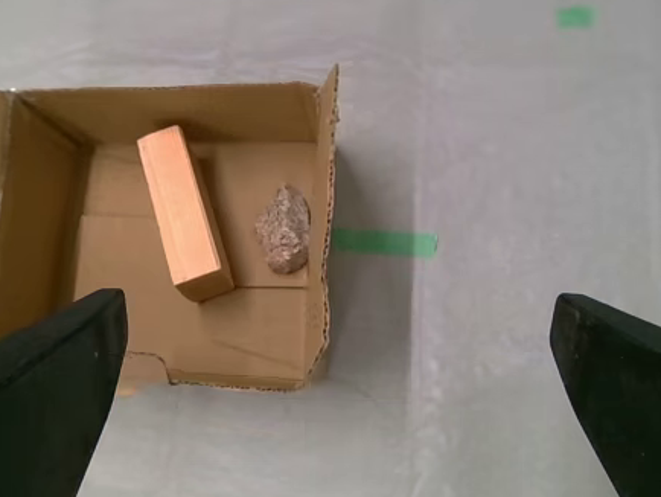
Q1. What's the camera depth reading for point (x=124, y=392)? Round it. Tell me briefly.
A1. I'd say 15in.

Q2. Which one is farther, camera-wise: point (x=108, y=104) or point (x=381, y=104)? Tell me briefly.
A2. Point (x=381, y=104) lies farther out.

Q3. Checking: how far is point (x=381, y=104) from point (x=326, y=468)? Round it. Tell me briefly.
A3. It's about 12in.

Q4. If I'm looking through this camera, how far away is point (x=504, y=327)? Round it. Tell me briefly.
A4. I'd estimate 18in.

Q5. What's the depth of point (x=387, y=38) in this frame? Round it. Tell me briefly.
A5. That's 20in.

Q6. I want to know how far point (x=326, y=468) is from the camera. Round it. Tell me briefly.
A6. It's 18in away.

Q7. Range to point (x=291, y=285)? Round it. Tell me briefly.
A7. 19in, roughly.

